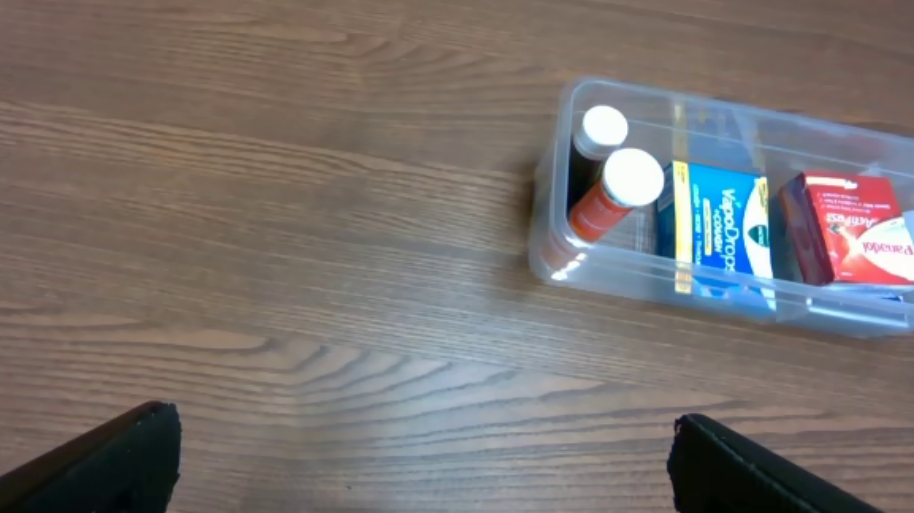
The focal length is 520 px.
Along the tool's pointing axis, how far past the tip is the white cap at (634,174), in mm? 207 millimeters
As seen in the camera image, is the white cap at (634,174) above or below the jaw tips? above
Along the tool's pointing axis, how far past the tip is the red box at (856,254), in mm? 253 millimeters
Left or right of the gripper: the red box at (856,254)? right
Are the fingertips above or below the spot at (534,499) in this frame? above
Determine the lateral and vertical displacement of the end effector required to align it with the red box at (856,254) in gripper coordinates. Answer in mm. 306 millimeters to the right, then 89 millimeters down
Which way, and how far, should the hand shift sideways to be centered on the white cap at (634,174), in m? 0.119 meters to the right
